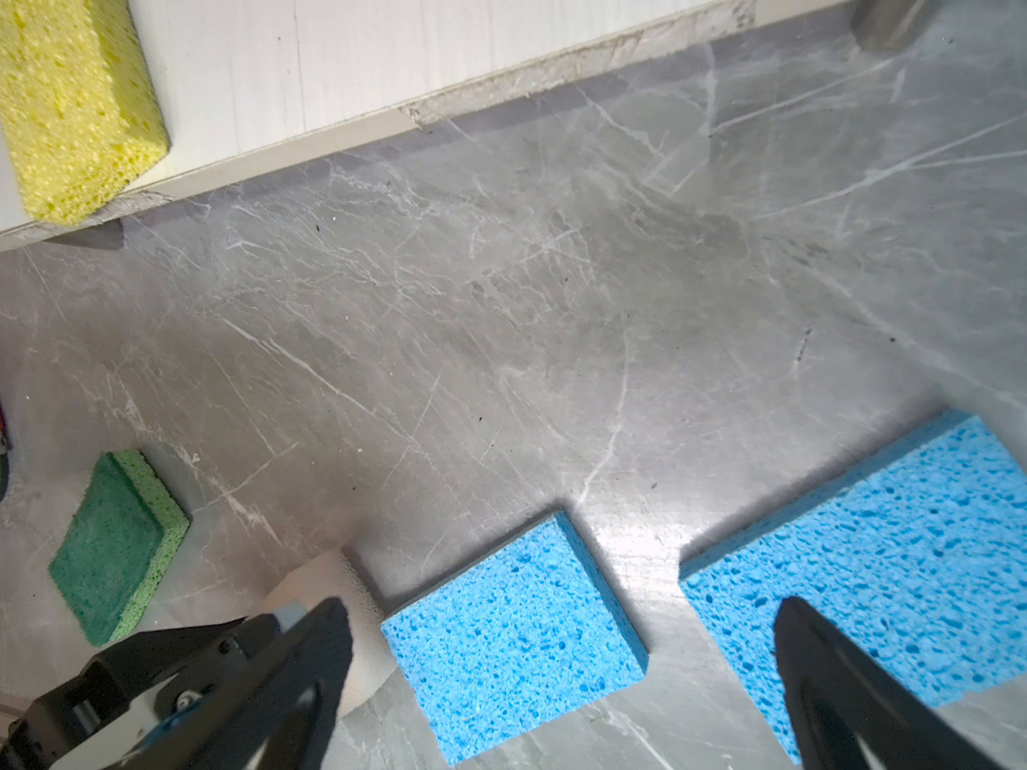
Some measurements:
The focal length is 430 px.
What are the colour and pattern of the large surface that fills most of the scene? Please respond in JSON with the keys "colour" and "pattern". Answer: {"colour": "grey", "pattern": "marble-like with pale veins"}
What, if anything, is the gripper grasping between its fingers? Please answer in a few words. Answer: Nothing; the fingers are open.
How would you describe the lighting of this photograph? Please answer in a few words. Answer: Bright, with a soft reflected glare.
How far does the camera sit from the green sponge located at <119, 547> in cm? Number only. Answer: 28.7
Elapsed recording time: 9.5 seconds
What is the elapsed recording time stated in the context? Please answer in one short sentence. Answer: The elapsed recording time is 9.5 seconds.
